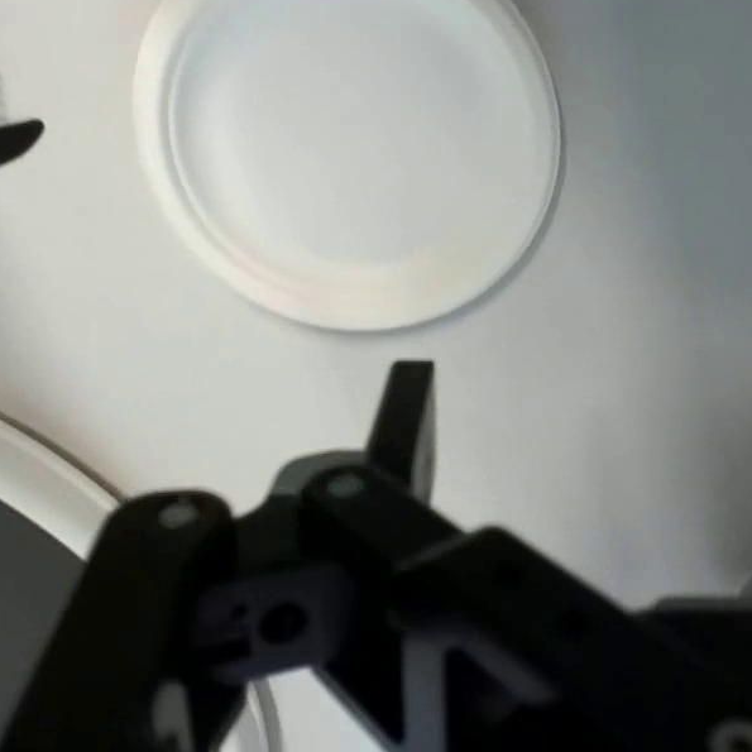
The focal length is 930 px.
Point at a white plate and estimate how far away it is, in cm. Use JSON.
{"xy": [346, 103], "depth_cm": 33.6}
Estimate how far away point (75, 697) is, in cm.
8.1
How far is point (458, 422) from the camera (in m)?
0.398
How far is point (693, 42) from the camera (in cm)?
32.9
